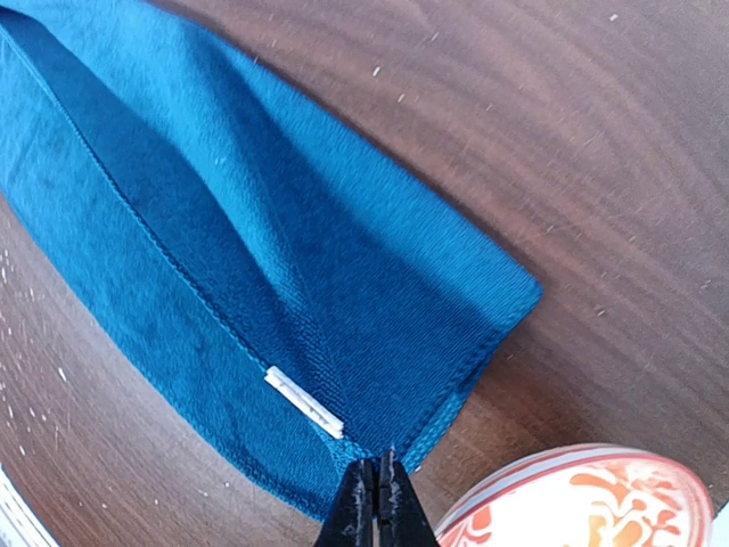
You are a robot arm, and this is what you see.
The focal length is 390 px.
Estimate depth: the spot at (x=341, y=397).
5.3 inches.
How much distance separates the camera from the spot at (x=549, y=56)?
5.8 inches.
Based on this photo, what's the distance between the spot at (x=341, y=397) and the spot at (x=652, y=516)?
5.4 inches.
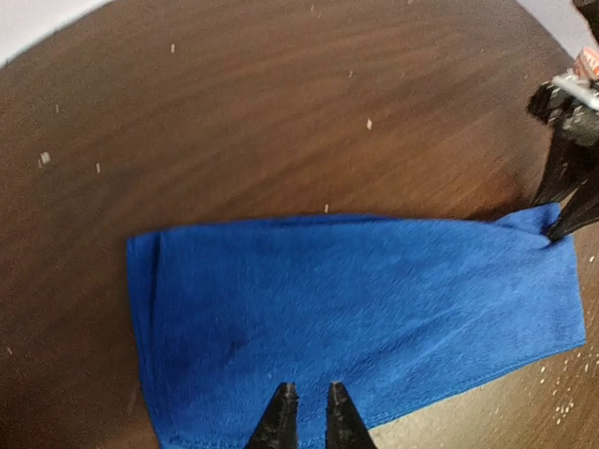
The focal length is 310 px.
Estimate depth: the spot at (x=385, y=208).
8.1 inches.
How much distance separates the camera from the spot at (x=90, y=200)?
6.9 inches.
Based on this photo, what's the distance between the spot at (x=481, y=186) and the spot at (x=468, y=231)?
2.2 inches.
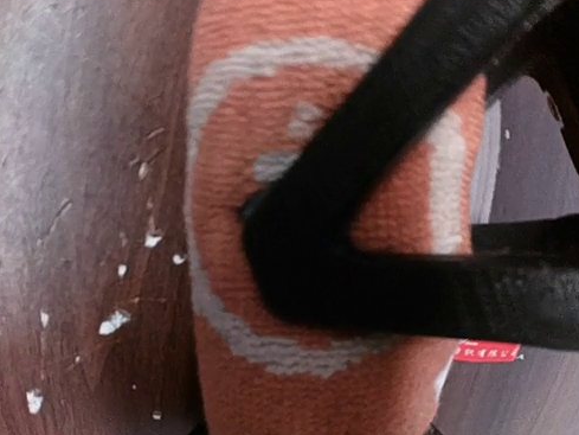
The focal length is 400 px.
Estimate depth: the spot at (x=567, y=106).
2.4 inches.
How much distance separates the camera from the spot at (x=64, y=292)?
3.1 inches.
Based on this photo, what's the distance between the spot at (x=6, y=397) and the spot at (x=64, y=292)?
1.4 inches.
